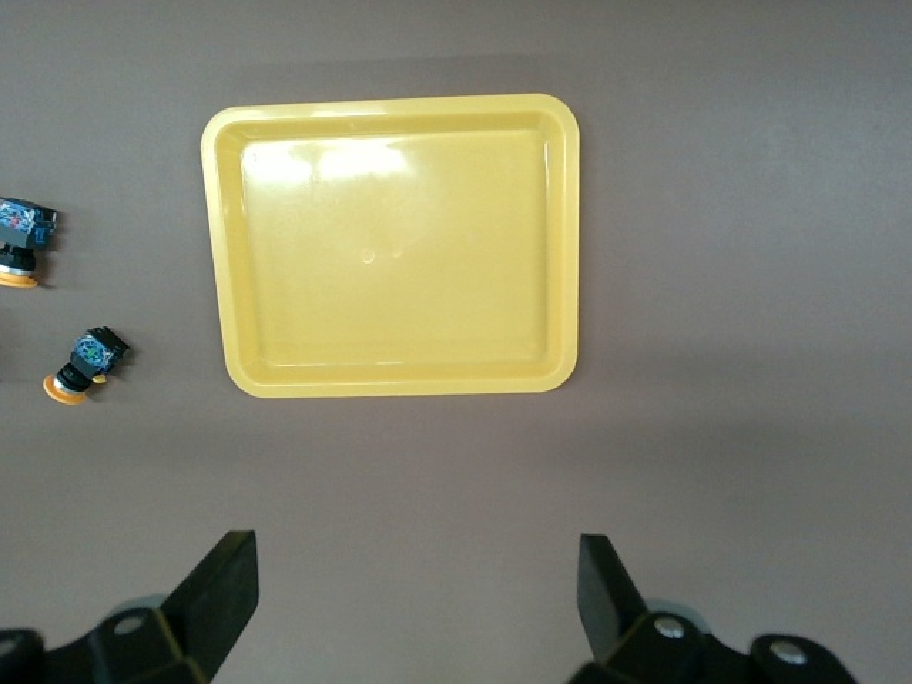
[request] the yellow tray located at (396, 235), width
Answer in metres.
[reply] About 0.338 metres.
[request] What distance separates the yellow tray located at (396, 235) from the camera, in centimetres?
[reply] About 52.3 centimetres.
